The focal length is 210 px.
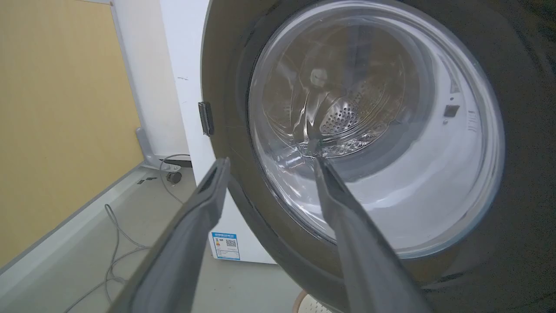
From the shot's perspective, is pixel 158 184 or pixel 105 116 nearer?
pixel 105 116

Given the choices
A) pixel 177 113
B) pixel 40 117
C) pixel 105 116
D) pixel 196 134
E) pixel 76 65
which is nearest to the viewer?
pixel 196 134

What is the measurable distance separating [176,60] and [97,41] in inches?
26.25

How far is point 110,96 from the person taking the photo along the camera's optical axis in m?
0.844

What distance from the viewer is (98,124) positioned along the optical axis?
803 millimetres

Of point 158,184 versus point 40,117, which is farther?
point 158,184

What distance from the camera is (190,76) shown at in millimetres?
379

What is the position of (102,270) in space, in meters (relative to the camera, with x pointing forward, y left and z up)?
(0.628, 0.528, -0.368)

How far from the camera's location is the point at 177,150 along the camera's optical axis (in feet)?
3.629

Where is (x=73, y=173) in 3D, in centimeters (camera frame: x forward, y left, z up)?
(72.8, 71.4, -8.1)

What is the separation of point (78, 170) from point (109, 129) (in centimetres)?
19.4

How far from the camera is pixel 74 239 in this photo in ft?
2.424

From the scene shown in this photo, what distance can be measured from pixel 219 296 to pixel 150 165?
0.769 meters

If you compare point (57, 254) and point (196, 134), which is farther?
point (57, 254)

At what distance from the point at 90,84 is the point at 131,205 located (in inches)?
19.74

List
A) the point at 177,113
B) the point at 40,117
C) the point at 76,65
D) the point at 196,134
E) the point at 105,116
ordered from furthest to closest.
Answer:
1. the point at 177,113
2. the point at 105,116
3. the point at 76,65
4. the point at 40,117
5. the point at 196,134

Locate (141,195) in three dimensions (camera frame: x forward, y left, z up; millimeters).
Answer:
(957, 607, -203)

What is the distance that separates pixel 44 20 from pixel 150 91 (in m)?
0.414

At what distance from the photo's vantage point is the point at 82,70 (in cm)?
72.1

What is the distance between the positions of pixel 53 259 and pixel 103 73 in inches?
26.70

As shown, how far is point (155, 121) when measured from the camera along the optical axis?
103.9cm

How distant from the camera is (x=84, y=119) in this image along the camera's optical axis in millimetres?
746

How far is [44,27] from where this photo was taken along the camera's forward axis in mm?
586
